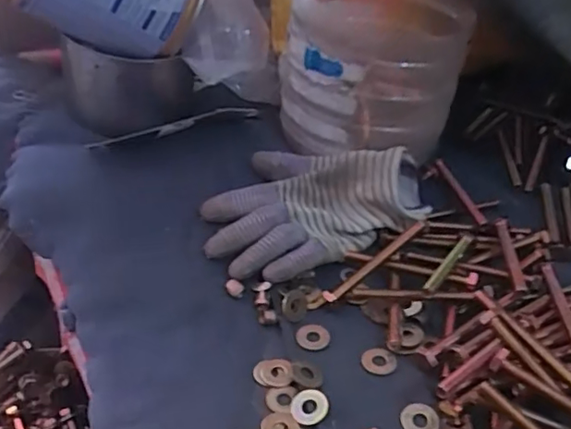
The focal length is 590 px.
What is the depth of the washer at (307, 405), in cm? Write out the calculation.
Opposite edges: (289, 408), (329, 408)
Physical size ≈ 2.6 cm
Apparent size = 329 - 289 = 40 px
Depth = focal length × physical size / apparent size = 590 × 2.6 / 40 = 38.4 cm
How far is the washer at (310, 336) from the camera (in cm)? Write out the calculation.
Opposite edges: (295, 337), (330, 337)
Physical size ≈ 2.7 cm
Apparent size = 330 - 295 = 35 px
Depth = focal length × physical size / apparent size = 590 × 2.7 / 35 = 45.5 cm
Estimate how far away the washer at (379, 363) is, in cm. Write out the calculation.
Opposite edges: (360, 361), (397, 361)
Physical size ≈ 2.6 cm
Apparent size = 397 - 360 = 37 px
Depth = focal length × physical size / apparent size = 590 × 2.6 / 37 = 41.5 cm
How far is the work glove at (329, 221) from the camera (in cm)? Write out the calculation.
Opposite edges: (204, 245), (416, 164)
Physical size ≈ 19.8 cm
Apparent size = √((416 - 204)² + (245 - 164)²) = 227 px
Depth = focal length × physical size / apparent size = 590 × 19.8 / 227 = 51.5 cm
